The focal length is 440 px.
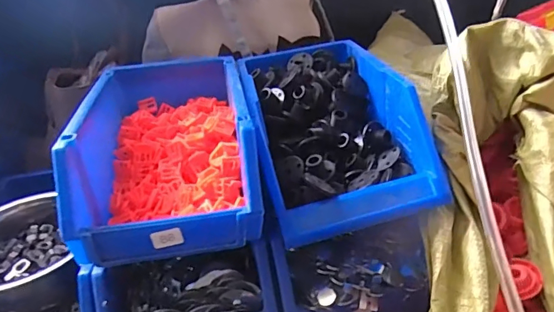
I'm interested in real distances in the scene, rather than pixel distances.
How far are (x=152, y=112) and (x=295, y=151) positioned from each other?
262mm

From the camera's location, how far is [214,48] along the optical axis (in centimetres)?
79.4

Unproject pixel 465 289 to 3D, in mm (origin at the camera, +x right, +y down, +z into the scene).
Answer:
(199, 141, 460)

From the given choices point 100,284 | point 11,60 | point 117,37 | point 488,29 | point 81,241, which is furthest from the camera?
point 117,37

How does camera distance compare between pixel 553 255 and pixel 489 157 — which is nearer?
pixel 553 255

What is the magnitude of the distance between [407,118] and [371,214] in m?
0.136

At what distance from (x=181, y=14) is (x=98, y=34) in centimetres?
65.1

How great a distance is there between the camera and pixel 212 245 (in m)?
0.456

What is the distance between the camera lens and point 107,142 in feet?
1.910

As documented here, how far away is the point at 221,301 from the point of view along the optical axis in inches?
19.63

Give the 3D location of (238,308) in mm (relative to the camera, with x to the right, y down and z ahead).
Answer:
(-45, 176, 506)

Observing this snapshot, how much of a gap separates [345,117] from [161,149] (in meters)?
0.261

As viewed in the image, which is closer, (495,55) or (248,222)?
(248,222)

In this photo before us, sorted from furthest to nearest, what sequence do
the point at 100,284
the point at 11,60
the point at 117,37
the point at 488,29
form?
the point at 117,37 → the point at 11,60 → the point at 488,29 → the point at 100,284

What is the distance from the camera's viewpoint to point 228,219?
17.43 inches

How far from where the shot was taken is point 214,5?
755mm

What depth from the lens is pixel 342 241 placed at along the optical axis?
55.8 centimetres

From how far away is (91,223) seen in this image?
0.456m

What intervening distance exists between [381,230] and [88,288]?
359 millimetres

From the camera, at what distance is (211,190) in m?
0.523

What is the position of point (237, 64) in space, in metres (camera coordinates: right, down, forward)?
(-0.060, -0.140, 0.670)

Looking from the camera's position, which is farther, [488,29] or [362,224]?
[488,29]

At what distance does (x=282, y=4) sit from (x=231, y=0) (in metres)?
0.089
